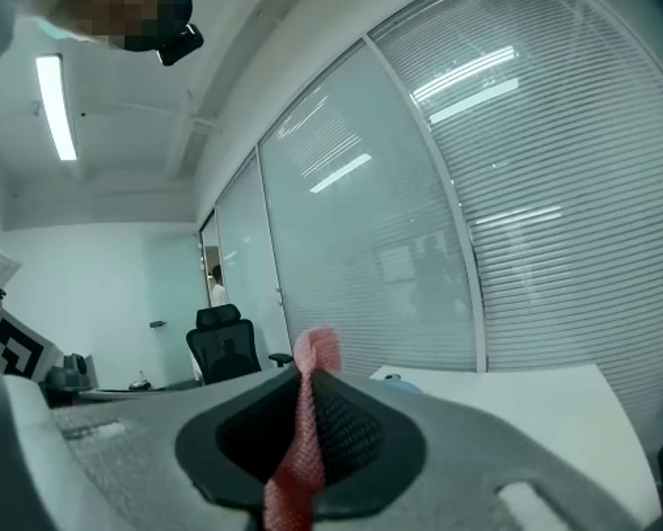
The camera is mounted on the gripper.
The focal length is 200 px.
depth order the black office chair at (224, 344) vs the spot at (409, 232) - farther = black office chair at (224, 344)
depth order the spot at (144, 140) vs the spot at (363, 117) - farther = spot at (144, 140)
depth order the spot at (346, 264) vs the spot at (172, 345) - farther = spot at (172, 345)
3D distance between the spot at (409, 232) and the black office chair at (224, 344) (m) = 1.5
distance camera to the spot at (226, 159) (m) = 1.9
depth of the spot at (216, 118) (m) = 2.1
